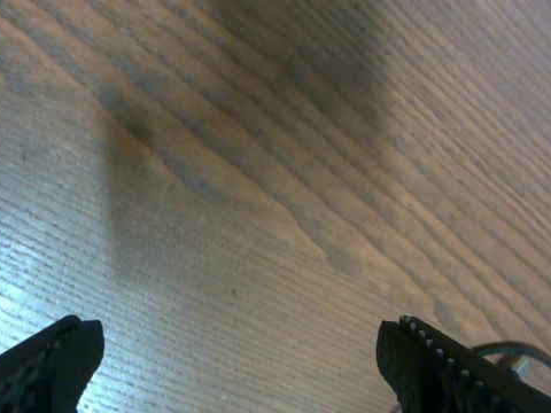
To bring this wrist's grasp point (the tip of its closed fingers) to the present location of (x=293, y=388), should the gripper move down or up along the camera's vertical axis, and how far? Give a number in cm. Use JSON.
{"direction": "down", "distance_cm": 6.2}

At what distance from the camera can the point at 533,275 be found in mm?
254

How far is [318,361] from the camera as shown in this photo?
0.202 metres

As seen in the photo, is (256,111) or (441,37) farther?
(441,37)

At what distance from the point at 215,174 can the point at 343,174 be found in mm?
66

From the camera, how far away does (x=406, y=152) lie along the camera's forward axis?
0.674 feet

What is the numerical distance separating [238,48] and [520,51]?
0.170 metres

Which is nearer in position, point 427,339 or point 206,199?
point 427,339

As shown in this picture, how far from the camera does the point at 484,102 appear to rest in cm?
22.1

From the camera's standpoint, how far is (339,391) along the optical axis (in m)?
0.209

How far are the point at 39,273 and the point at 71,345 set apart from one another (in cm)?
8.0

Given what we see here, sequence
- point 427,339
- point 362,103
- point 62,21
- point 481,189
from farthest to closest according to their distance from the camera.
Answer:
point 481,189
point 362,103
point 62,21
point 427,339

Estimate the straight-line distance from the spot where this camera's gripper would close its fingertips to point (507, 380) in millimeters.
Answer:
57

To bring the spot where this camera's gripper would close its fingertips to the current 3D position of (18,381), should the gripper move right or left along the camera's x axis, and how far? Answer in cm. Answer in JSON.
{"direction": "left", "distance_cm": 3.7}

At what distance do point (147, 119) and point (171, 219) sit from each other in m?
0.044

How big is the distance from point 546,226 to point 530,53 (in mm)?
108

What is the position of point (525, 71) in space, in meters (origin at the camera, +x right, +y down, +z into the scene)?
(0.145, -0.079, 0.230)

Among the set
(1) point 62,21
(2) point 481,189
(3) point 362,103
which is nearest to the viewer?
(1) point 62,21

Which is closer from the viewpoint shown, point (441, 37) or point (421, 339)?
point (421, 339)

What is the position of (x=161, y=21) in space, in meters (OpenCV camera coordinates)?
(-0.048, -0.077, 0.151)

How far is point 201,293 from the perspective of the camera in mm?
172

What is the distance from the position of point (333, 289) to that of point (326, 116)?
0.292 ft

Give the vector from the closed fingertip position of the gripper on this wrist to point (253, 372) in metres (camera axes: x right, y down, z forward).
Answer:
(-0.002, 0.050, 0.093)

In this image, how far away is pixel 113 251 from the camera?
155 mm

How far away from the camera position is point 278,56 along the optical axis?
0.565ft

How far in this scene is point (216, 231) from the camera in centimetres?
17.2

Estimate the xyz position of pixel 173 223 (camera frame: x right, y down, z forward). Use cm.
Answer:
(-4.6, 0.7, 16.4)
